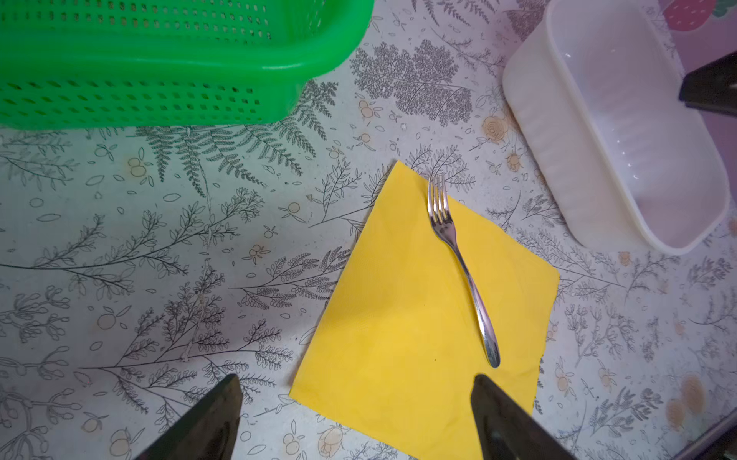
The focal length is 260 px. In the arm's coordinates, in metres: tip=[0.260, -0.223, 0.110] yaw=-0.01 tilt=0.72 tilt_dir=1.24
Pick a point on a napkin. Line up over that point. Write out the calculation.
Napkin: pixel (395, 357)
Going straight down, the gripper lands at: (318, 346)
Offset right in the image: about 0.061 m
Offset up in the image: about -0.010 m
Image right, in the arm's axes = (cos(yaw), sin(yaw)) = (cos(-0.01), sin(-0.01)) = (1.000, -0.010)
Image up, in the arm's axes = (-sin(yaw), cos(yaw)) = (0.010, 1.000)
Move = offset right * image right + offset up * image up = 0.061 * (1.000, -0.010) + (-0.010) * (0.010, 1.000) = (0.061, -0.011) m
Goal = tip + move = (0.260, -0.223) + (0.061, -0.011) = (0.321, -0.234) m
Distance to move = sqrt(0.061^2 + (-0.011)^2) = 0.062 m
Lined up before moving (within 0.02 m)? 0.062 >= 0.02, so no
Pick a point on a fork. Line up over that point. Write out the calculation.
Fork: pixel (438, 211)
Going straight down, the gripper lands at: (318, 346)
Offset right in the image: about 0.107 m
Offset up in the image: about 0.104 m
Image right, in the arm's axes = (cos(yaw), sin(yaw)) = (cos(-0.01), sin(-0.01)) = (1.000, -0.010)
Image up, in the arm's axes = (-sin(yaw), cos(yaw)) = (0.010, 1.000)
Move = offset right * image right + offset up * image up = 0.107 * (1.000, -0.010) + 0.104 * (0.010, 1.000) = (0.108, 0.103) m
Goal = tip + move = (0.260, -0.223) + (0.108, 0.103) = (0.368, -0.120) m
Distance to move = sqrt(0.108^2 + 0.103^2) = 0.149 m
Lined up before moving (within 0.02 m)? 0.149 >= 0.02, so no
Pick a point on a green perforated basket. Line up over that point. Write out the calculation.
Green perforated basket: pixel (103, 63)
Going straight down, the gripper lands at: (318, 346)
Offset right in the image: about -0.094 m
Offset up in the image: about 0.111 m
Image right, in the arm's axes = (cos(yaw), sin(yaw)) = (cos(-0.01), sin(-0.01)) = (1.000, -0.010)
Image up, in the arm's axes = (-sin(yaw), cos(yaw)) = (0.010, 1.000)
Move = offset right * image right + offset up * image up = -0.094 * (1.000, -0.010) + 0.111 * (0.010, 1.000) = (-0.093, 0.112) m
Goal = tip + move = (0.260, -0.223) + (-0.093, 0.112) = (0.167, -0.111) m
Distance to move = sqrt((-0.093)^2 + 0.112^2) = 0.146 m
Lined up before moving (within 0.02 m)? 0.146 >= 0.02, so no
